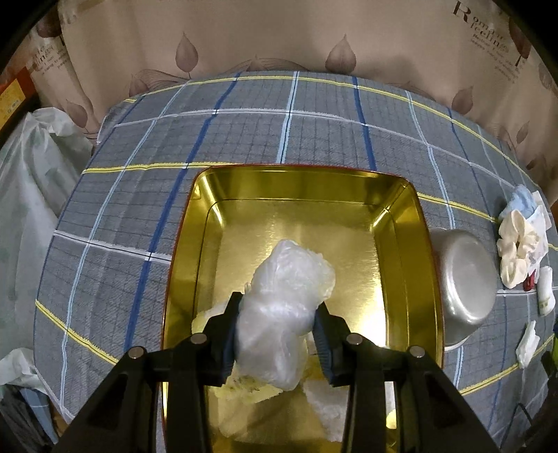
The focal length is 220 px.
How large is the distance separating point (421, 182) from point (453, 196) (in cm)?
5.5

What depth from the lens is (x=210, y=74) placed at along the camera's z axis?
31.0 cm

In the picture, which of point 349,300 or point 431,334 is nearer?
point 431,334

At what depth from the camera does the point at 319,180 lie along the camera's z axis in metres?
0.163

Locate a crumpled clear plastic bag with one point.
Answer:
[286, 300]

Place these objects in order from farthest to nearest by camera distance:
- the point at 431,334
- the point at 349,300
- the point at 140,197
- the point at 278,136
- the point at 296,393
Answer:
the point at 278,136 → the point at 140,197 → the point at 349,300 → the point at 296,393 → the point at 431,334

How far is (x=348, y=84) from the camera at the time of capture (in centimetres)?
27.7

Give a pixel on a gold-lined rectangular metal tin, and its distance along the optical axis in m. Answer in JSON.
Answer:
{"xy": [401, 223], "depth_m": 0.158}

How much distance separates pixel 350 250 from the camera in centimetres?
17.2

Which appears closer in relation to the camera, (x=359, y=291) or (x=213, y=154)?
(x=359, y=291)

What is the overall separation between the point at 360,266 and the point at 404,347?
0.078m

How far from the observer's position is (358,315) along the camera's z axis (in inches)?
5.96

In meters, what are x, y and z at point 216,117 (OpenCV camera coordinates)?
(-0.080, -0.167, 0.249)

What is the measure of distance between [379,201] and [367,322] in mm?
106

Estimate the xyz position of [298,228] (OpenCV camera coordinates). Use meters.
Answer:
(0.020, -0.010, 0.181)

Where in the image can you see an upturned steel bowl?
(464, 275)

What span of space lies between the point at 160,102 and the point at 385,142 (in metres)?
0.372

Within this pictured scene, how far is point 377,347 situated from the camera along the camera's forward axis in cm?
6.9

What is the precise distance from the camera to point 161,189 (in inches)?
8.04

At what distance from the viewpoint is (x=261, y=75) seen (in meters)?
0.293
